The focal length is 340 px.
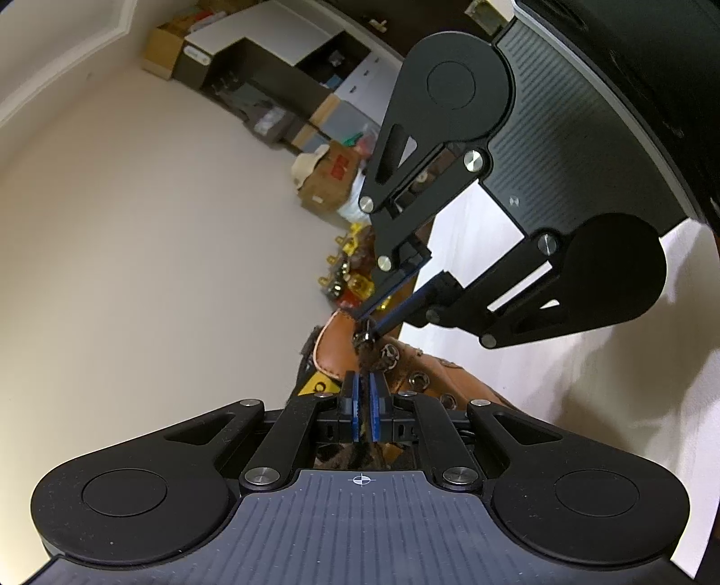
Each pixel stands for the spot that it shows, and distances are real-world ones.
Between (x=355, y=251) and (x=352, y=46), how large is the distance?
218.8 centimetres

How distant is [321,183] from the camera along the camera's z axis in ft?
6.255

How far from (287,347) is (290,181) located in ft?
3.536

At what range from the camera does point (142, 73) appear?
1608 millimetres

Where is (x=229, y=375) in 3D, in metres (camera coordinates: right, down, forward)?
(-0.628, 0.404, 1.546)

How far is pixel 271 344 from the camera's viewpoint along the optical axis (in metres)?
1.726

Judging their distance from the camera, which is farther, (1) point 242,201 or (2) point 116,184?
(1) point 242,201

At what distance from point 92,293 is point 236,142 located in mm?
1282

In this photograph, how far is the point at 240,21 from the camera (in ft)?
5.728

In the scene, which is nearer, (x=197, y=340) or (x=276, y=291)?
(x=197, y=340)

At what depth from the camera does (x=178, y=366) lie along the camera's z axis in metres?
1.406

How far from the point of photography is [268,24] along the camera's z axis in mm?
1910

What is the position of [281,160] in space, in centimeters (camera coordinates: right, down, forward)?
(-50.3, -88.8, 209.2)

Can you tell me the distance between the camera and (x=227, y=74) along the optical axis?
1.938 metres

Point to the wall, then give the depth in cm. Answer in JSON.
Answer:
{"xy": [135, 248], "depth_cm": 141.5}

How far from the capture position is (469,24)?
2.179 m

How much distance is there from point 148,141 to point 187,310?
1061mm
